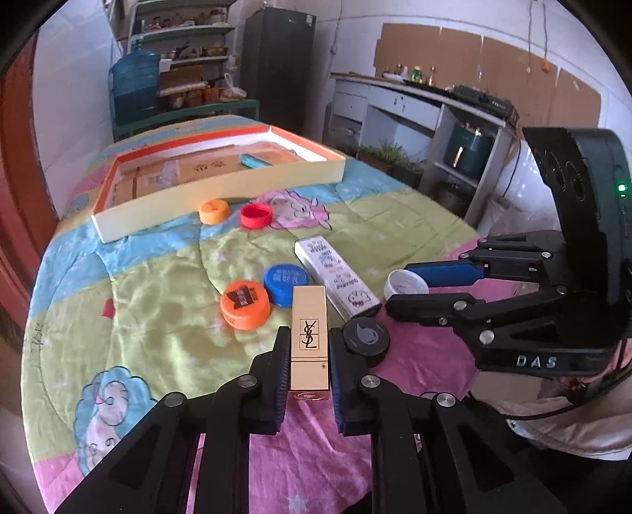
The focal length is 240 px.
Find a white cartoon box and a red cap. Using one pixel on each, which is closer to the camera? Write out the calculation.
White cartoon box: at (336, 274), depth ≈ 16.3 cm
Red cap: at (256, 216), depth ≈ 21.8 cm
Compare the depths: 16.3 < 21.8
Closer to the camera: white cartoon box
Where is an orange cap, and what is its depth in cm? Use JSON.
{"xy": [245, 305], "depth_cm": 13.6}
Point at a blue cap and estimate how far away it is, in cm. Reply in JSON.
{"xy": [285, 278], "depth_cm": 15.3}
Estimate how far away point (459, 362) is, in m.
0.127
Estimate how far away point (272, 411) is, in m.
0.070
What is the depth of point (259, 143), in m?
0.402
